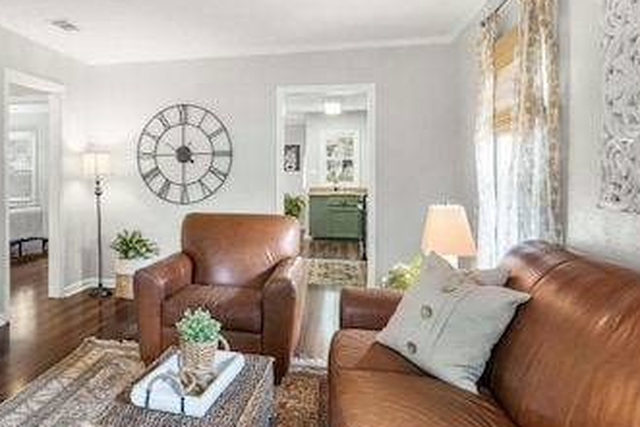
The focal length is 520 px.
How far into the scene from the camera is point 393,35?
4.94 m

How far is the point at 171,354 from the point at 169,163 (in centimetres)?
354

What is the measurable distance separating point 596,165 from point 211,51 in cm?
372

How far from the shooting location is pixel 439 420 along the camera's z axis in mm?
1801

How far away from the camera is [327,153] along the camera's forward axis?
1007cm

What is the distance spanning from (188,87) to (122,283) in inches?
82.9

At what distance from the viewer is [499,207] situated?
3438 millimetres

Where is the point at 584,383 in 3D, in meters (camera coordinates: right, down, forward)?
(0.67, 0.45, 1.62)

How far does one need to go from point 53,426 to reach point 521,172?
2.60m

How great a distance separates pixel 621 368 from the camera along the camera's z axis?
151 cm

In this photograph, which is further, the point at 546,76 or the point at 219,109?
the point at 219,109

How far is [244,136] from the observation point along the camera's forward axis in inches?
207

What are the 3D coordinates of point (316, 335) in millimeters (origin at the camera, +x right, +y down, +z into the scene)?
(-82, 894, 4031)

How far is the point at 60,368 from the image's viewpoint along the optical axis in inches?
119

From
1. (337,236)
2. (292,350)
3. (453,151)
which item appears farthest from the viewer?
(337,236)

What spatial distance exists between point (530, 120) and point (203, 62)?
3.47m

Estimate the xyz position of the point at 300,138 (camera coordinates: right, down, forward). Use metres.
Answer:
(-0.48, -1.48, 10.25)

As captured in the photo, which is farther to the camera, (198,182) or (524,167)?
(198,182)

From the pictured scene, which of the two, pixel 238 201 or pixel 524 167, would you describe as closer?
pixel 524 167

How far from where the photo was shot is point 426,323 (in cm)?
221

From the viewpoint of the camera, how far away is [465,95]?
469cm

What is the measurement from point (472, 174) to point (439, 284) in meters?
2.26

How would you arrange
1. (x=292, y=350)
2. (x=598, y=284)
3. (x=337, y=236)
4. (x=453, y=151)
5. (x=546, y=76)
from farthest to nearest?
(x=337, y=236), (x=453, y=151), (x=292, y=350), (x=546, y=76), (x=598, y=284)
